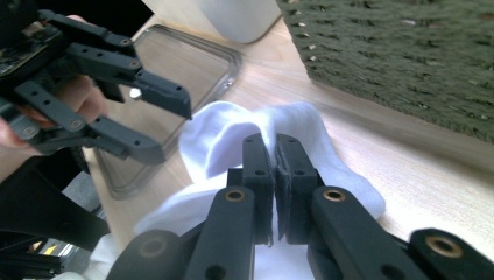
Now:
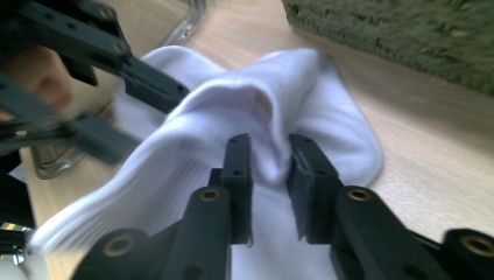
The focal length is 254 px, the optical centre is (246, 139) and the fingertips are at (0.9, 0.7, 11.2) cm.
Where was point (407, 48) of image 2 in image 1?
[396, 99]
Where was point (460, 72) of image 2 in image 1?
[434, 116]
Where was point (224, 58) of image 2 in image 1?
[258, 105]
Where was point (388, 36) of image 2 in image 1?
[382, 91]
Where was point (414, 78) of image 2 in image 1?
[404, 119]
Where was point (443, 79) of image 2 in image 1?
[424, 120]
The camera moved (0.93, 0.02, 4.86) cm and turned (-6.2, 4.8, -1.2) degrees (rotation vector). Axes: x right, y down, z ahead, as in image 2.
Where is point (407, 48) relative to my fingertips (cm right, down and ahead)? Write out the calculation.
In image 1: (396, 99)
Lens distortion: small
Without the rotation = (396, 99) rotated by (6.2, -4.8, 1.2) degrees = (373, 76)
Parallax in x = 373 − 407 = -34 px
Pixels from centre = 373 − 246 = 127 px
Depth = (focal length × move right − pixels from centre × move ahead) ÷ parallax = (254 × 0.93 − 127 × 4.86) ÷ (-34) = (236.22 − 617.22) ÷ (-34) = -381 ÷ (-34) = 11.2 cm
Right of the camera = (x − centre x) × depth ÷ focal length = (407 − 246) × 11.2 ÷ 254 = 7.1 cm
Down from the camera = (y − centre y) × depth ÷ focal length = (48 − 139) × 11.2 ÷ 254 = -4.0 cm
From the fingertips = (right, down, depth) − fingertips = (7.1, -4.0, 11.2) − (0.9, 0.7, 11.2) = (6.2, -4.7, 0.0) cm
Is that point where the fingertips would close? no
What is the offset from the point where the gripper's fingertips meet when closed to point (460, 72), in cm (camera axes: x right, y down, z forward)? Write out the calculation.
In image 1: (434, 116)
Lens distortion: small
Without the rotation = (434, 116) rotated by (6.2, -4.8, 1.2) degrees = (406, 94)
Parallax in x = 406 − 460 = -54 px
Pixels from centre = 406 − 246 = 160 px
Depth = (focal length × move right − pixels from centre × move ahead) ÷ parallax = (254 × 0.93 − 160 × 4.86) ÷ (-54) = (236.22 − 777.6) ÷ (-54) = -541.38 ÷ (-54) = 10.0 cm
Right of the camera = (x − centre x) × depth ÷ focal length = (460 − 246) × 10.0 ÷ 254 = 8.4 cm
Down from the camera = (y − centre y) × depth ÷ focal length = (72 − 139) × 10.0 ÷ 254 = -2.6 cm
From the fingertips = (right, down, depth) − fingertips = (8.4, -2.6, 10.0) − (0.9, 0.7, 11.2) = (7.5, -3.3, -1.2) cm
Is that point where the fingertips would close? no
